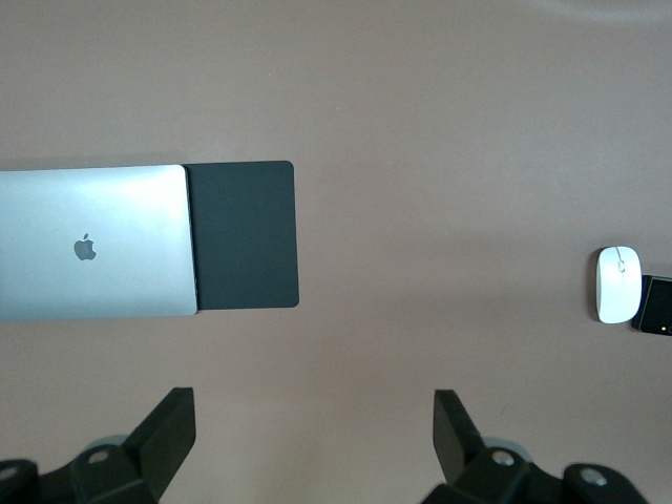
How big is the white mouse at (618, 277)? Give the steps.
Physical span ≈ 11.1 cm
Endpoints: (618, 246), (618, 322)
Span in pixels = 322 - 246 = 76 px
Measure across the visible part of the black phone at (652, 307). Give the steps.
Physical span ≈ 8.3 cm
Endpoints: (652, 276), (652, 332)
Span in pixels = 332 - 276 = 56 px
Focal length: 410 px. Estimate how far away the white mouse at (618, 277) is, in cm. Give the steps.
Depth = focal length * physical span / span in pixels = 410 * 11.1 / 76 = 59.9 cm
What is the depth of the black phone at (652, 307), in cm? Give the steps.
Depth = focal length * physical span / span in pixels = 410 * 8.3 / 56 = 60.8 cm
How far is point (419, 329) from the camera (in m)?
0.60
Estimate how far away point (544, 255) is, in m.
0.59
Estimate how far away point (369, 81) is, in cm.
54.9
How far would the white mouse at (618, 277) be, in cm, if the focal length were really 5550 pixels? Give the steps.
Depth = focal length * physical span / span in pixels = 5550 * 11.1 / 76 = 810.6 cm
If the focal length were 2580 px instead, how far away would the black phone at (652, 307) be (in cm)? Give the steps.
Depth = focal length * physical span / span in pixels = 2580 * 8.3 / 56 = 382.4 cm
